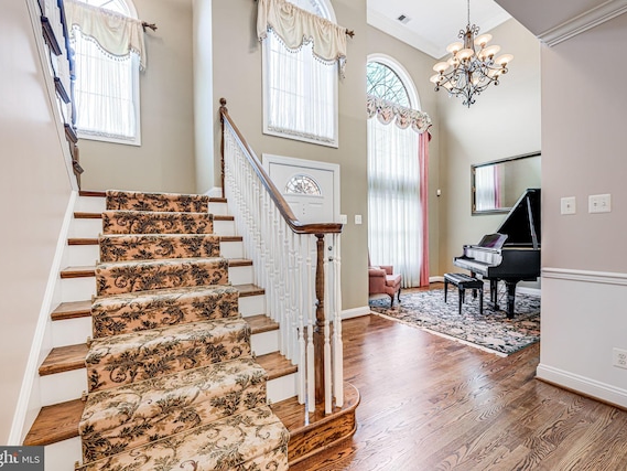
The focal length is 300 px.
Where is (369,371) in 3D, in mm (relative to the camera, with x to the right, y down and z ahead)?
(475, 1141, 2522)

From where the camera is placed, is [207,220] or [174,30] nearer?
[207,220]

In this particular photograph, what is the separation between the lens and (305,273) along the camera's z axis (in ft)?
5.77

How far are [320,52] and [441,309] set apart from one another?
389cm

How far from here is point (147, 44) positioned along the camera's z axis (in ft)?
12.3

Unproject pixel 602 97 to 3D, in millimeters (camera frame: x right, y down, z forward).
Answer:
(1951, -930, 1986)

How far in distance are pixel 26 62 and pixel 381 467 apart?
2660 millimetres

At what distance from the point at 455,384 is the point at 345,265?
6.76 ft

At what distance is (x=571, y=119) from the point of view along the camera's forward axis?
214cm

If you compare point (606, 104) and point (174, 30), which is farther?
point (174, 30)

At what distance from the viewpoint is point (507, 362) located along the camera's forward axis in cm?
262

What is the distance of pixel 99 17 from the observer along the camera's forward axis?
3.40 metres

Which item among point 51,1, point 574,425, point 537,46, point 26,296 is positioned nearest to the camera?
point 26,296

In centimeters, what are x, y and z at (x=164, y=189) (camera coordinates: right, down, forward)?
(-191, -59, 391)

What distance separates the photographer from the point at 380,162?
5.86m

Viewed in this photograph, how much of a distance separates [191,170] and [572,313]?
168 inches

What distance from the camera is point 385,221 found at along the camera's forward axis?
5881 mm

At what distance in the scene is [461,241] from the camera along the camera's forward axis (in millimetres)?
6396

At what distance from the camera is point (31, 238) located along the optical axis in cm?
149

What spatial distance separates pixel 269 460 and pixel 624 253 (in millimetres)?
2458

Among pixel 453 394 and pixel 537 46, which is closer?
pixel 453 394

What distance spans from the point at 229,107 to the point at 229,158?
0.70m

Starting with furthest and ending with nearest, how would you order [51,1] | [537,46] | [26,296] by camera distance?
[537,46]
[51,1]
[26,296]
